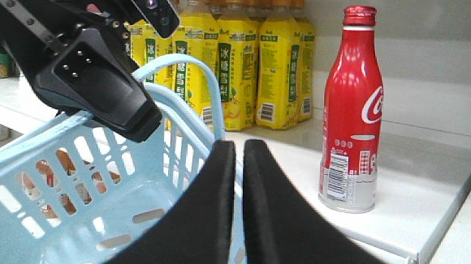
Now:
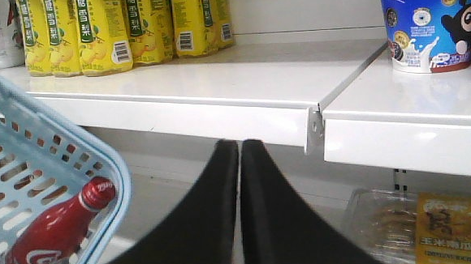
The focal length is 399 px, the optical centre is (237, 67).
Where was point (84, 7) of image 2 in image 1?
[183, 72]
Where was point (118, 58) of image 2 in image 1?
[204, 123]
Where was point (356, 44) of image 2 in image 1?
[446, 154]
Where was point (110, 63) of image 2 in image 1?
hidden
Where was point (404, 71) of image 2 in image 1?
out of view
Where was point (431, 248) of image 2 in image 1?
out of view
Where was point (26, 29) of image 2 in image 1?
hidden
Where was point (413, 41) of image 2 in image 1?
out of view
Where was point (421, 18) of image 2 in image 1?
out of view
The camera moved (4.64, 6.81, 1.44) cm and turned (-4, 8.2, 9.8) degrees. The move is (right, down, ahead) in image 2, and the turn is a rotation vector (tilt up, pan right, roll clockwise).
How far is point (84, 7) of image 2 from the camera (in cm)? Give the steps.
Match in image 1: (183, 72)
Lens distortion: small
Corrected for the turn = (183, 72) rotated by (4, -8.2, -9.8) degrees = (123, 58)
Disparity in y = 58 − 7 = 51 px
Pixels from centre = 58 − 67 = -9 px
Depth = (focal length × move down − pixels from centre × move ahead) / disparity = (399 × 6.81 − (-9) × 1.44) / 51 = (2717.19 − (-12.96)) / 51 = 2730.15 / 51 = 53.5 cm
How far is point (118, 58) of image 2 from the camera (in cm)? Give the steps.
Match in image 1: (204, 123)
Lens distortion: small
Corrected for the turn = (204, 123) rotated by (4, -8.2, -9.8) degrees = (154, 106)
Disparity in y = 106 − 58 = 48 px
Pixels from centre = 106 − 67 = 39 px
Depth = (focal length × move down − pixels from centre × move ahead) / disparity = (399 × 6.81 − 39 × 1.44) / 48 = (2717.19 − 56.16) / 48 = 2661.03 / 48 = 55.4 cm
